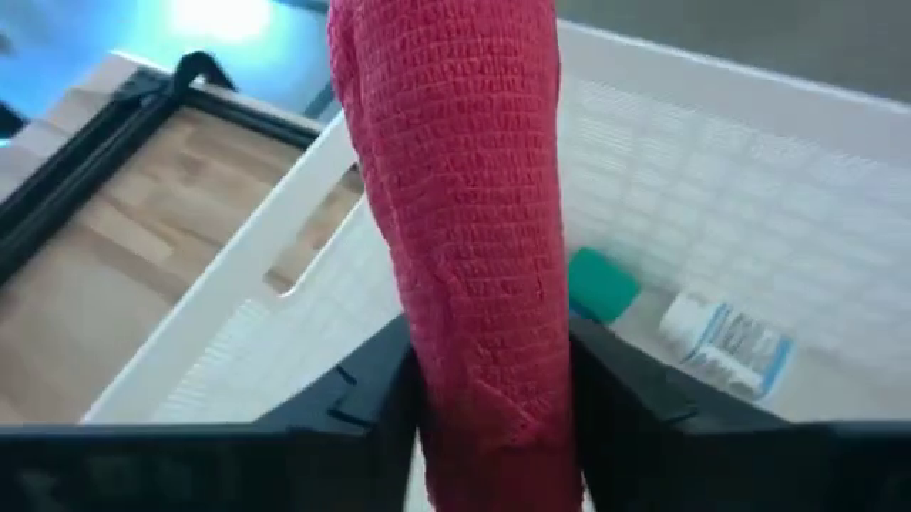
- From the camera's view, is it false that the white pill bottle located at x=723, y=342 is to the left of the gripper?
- Yes.
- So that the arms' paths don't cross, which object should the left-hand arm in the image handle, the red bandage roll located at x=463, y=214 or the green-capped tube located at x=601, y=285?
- The red bandage roll.
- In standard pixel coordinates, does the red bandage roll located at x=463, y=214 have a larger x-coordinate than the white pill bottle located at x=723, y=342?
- No.
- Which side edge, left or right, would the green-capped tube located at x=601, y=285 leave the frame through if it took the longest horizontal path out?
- Left.
